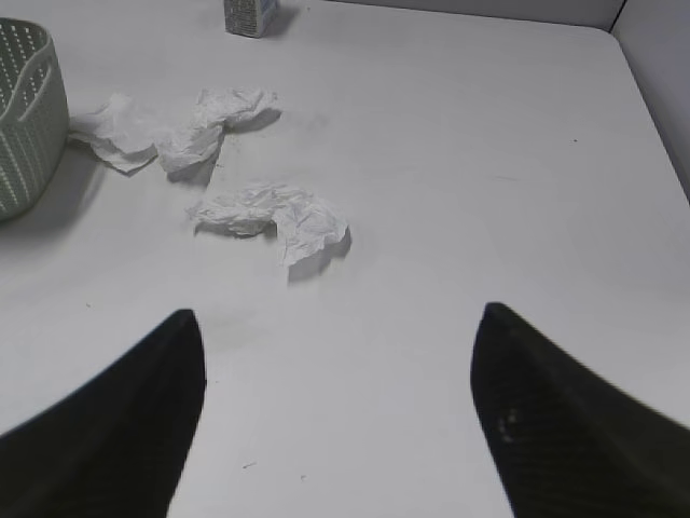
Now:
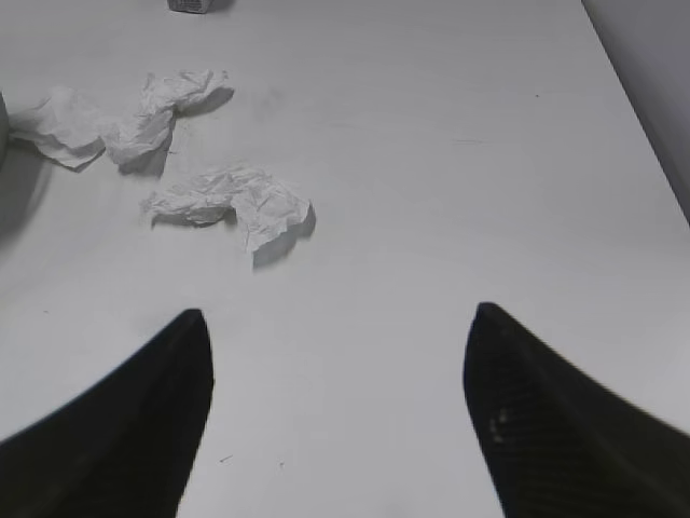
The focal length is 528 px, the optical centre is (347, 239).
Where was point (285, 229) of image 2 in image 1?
[322, 246]
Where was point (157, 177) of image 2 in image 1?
[204, 187]
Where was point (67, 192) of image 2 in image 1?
[117, 194]
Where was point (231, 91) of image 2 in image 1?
[278, 112]
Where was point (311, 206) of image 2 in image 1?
[348, 228]
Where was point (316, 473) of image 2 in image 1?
[336, 489]
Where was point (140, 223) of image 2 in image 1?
[184, 230]
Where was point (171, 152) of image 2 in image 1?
[219, 165]
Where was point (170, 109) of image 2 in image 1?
[221, 124]
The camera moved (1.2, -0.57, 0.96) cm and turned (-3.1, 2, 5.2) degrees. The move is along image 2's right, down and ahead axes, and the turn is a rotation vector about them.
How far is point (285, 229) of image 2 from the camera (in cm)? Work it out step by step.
In image 1: (322, 246)
Lens distortion: small
With the camera's turn undone = (322, 246) rotated by (3.1, -2, -5.2) degrees = (303, 221)
Parallax in x = 303 - 285 = 18 px
Pixels from centre = 303 - 347 = -44 px
Depth = (focal length * move right - pixels from centre * move ahead) / parallax = (528 * 1.2 - (-44) * 0.96) / 18 = (633.6 - (-42.24)) / 18 = 675.84 / 18 = 37.5 cm
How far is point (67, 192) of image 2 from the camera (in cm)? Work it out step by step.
In image 1: (117, 194)
Lens distortion: small
With the camera's turn undone = (117, 194) rotated by (3.1, -2, -5.2) degrees = (89, 187)
Parallax in x = 89 - 67 = 22 px
Pixels from centre = 89 - 347 = -258 px
Depth = (focal length * move right - pixels from centre * move ahead) / parallax = (528 * 1.2 - (-258) * 0.96) / 22 = (633.6 - (-247.68)) / 22 = 881.28 / 22 = 40.1 cm
